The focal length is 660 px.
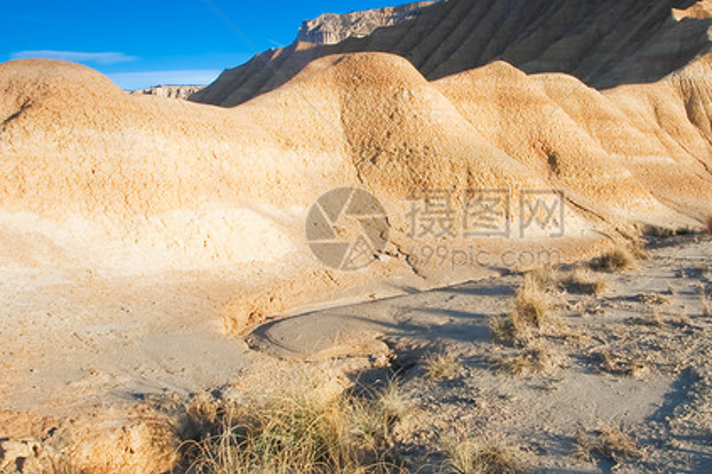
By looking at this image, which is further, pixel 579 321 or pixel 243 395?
pixel 579 321

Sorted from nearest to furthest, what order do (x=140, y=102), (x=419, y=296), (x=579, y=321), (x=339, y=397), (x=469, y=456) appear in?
(x=469, y=456) < (x=339, y=397) < (x=579, y=321) < (x=419, y=296) < (x=140, y=102)

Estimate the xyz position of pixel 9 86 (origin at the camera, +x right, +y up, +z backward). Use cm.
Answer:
(-606, 268, -1247)

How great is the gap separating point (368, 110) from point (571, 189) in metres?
5.58

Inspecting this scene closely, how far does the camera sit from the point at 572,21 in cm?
4945

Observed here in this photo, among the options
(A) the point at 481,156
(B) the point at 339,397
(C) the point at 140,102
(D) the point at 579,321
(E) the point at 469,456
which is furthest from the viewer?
(A) the point at 481,156

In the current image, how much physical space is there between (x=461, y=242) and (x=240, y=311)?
5558mm

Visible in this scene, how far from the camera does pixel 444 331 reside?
8.62 metres

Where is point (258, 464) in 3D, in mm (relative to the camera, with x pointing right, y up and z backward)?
(-647, -1583, -4697)

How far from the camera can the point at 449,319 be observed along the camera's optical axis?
30.1 feet

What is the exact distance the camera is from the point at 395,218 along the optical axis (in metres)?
14.0

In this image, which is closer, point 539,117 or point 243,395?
point 243,395

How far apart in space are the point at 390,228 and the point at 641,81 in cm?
2471

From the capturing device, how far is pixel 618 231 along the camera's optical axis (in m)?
15.5

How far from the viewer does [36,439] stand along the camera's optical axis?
577cm

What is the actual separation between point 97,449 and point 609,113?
19.9m

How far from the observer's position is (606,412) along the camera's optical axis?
5.58 metres

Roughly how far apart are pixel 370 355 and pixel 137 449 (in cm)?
297

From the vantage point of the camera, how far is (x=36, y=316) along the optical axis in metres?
8.46

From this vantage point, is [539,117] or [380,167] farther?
[539,117]

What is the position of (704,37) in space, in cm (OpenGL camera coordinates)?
(1814, 1036, -3197)

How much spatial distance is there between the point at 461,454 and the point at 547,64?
42.4m

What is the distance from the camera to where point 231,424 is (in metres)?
6.14
